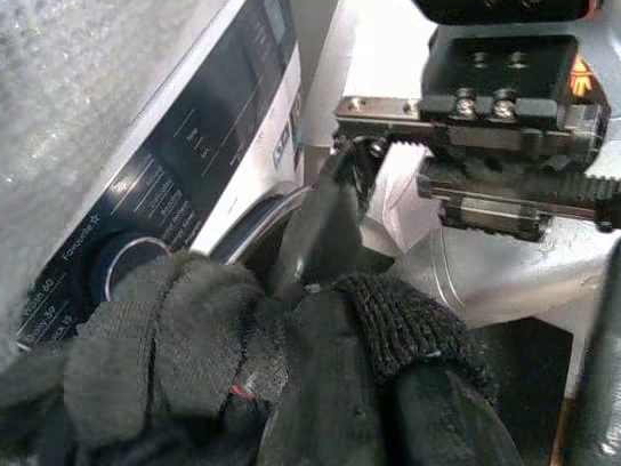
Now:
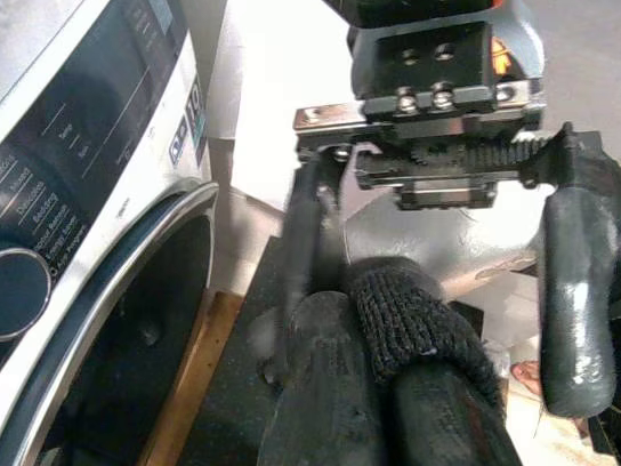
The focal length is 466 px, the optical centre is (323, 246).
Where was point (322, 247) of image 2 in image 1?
moved
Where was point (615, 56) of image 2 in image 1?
out of view
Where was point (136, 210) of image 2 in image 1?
[242, 208]
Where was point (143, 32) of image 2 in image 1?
[260, 43]
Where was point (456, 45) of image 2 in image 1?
moved
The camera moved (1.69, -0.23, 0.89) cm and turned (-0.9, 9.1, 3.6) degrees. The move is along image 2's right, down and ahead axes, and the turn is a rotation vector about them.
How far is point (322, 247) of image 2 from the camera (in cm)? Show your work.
Match in image 1: it moved, so can't triangulate
Estimated depth ≈ 13.2 cm
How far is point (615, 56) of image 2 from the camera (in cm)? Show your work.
Match in image 1: out of view, so can't triangulate
Estimated depth ≈ 43.2 cm
